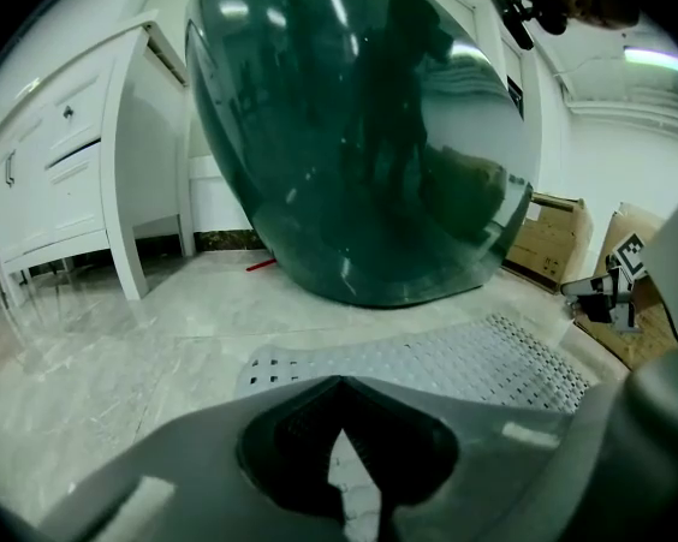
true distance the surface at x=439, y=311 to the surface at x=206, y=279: 71.9 cm
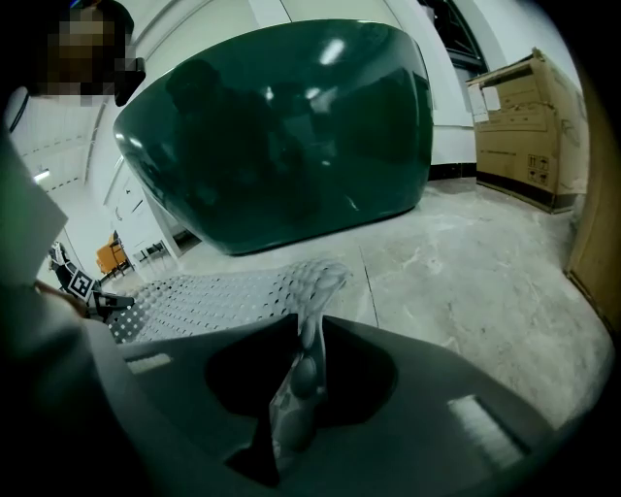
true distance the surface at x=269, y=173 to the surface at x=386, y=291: 33.5 cm
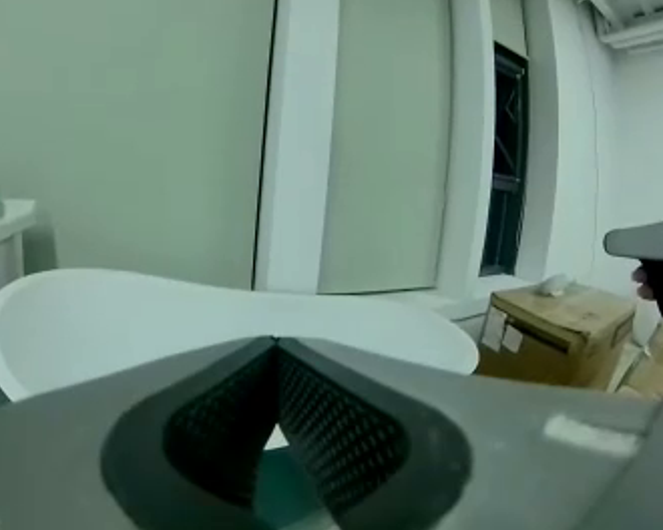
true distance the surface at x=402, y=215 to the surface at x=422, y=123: 42.7 cm
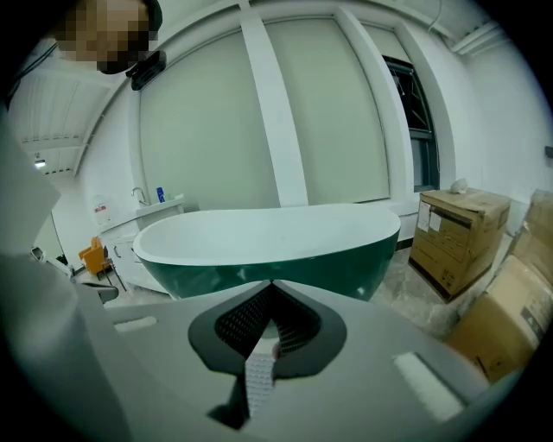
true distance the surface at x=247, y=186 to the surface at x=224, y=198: 24.1 cm
